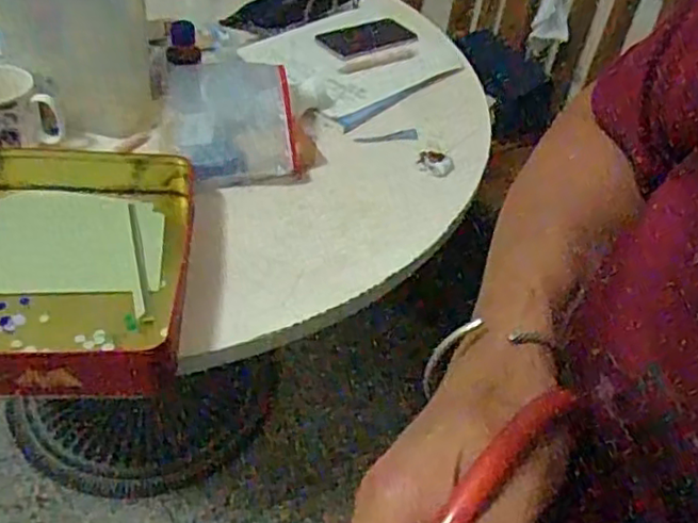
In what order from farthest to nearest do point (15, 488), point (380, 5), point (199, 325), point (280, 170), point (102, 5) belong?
point (15, 488)
point (380, 5)
point (102, 5)
point (280, 170)
point (199, 325)

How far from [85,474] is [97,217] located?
0.730 meters

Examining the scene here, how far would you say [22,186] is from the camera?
2.313 feet

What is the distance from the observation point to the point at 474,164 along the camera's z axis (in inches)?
32.95

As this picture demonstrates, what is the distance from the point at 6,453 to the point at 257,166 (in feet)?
2.762

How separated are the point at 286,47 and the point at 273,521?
80.8 cm

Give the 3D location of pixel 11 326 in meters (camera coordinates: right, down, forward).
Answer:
(-0.291, 0.055, 0.591)

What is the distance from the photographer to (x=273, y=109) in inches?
31.85

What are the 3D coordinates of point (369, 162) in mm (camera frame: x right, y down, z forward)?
(24, -122, 836)

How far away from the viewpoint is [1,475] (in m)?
1.244

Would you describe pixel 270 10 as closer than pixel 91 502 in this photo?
Yes

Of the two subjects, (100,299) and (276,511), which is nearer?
(100,299)

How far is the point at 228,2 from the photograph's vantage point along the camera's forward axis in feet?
3.821

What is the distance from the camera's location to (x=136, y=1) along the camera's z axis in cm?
98.8

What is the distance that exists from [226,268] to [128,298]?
9.9cm

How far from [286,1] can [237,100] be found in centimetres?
33.5

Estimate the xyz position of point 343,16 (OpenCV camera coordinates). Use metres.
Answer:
(-0.008, -0.394, 1.085)

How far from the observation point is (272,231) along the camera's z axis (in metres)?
0.730

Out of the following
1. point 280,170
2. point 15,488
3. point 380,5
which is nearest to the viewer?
point 280,170

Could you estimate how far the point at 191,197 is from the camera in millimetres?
729

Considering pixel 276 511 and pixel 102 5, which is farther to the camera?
pixel 276 511

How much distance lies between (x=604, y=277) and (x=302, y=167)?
52.8 cm

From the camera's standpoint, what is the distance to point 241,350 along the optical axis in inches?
24.94
